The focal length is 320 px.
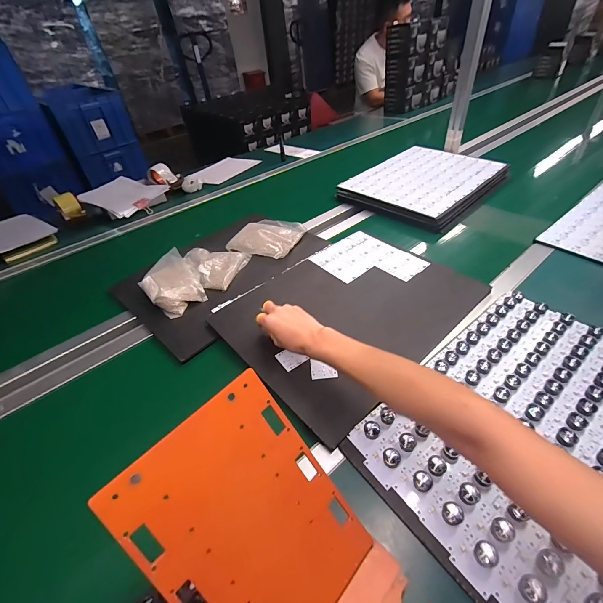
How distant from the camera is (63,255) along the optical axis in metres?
0.994

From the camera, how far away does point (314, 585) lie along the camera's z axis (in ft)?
1.020

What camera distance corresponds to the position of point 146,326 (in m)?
0.698

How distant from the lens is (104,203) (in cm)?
115.1

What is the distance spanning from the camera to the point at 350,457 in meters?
0.453

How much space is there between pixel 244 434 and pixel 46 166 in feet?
7.434

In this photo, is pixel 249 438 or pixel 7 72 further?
pixel 7 72

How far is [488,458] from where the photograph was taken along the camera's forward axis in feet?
1.005

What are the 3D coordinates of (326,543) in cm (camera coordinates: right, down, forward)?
(2.5, 24.1, 32.2)

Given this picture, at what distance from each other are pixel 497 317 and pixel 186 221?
1.063 m

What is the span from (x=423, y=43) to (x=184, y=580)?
221.9cm

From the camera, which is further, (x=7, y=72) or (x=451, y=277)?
(x=7, y=72)

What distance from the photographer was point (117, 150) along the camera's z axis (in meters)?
1.984

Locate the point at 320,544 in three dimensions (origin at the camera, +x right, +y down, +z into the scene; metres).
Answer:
(0.019, 0.240, 0.320)

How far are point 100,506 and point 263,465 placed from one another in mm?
132

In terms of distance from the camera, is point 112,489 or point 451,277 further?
point 451,277

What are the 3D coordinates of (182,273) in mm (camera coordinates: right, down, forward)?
(-273, -64, 738)

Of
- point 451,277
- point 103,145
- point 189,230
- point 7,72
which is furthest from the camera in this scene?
point 103,145

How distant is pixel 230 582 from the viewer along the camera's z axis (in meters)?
0.276

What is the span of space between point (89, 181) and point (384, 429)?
2275 millimetres

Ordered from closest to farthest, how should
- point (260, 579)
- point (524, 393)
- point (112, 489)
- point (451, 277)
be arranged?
1. point (112, 489)
2. point (260, 579)
3. point (524, 393)
4. point (451, 277)

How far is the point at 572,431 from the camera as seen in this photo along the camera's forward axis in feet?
1.453

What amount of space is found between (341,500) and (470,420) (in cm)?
15.6
